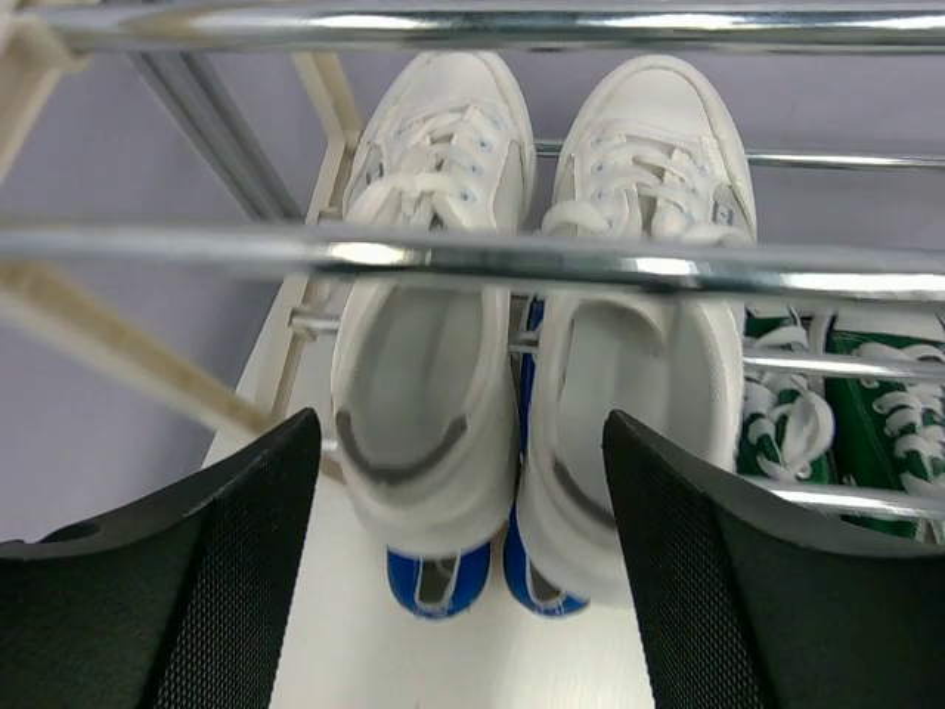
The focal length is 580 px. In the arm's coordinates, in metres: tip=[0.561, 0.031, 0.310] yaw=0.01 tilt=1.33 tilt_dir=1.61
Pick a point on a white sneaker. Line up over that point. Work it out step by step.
White sneaker: at (654, 166)
Spot straight below the gripper: (505, 547)
Gap right in the image ≈ 0.072 m
Gap up in the image ≈ 0.118 m
Image right, in the arm's axes = (cos(yaw), sin(yaw)) = (cos(0.01), sin(0.01)) = (1.000, 0.010)
Image up, in the arm's axes = (-sin(yaw), cos(yaw)) = (-0.010, 1.000)
Move = gap right × image right + gap up × image up = 0.072 × (1.000, 0.010) + 0.118 × (-0.010, 1.000) = (0.071, 0.119) m
Target = tip + move = (0.561, 0.031) + (0.071, 0.119) = (0.632, 0.150) m
Distance to move = √(0.071² + 0.119²) = 0.139 m
Lined up to begin with (within 0.02 m)? 0.139 ≥ 0.02, so no
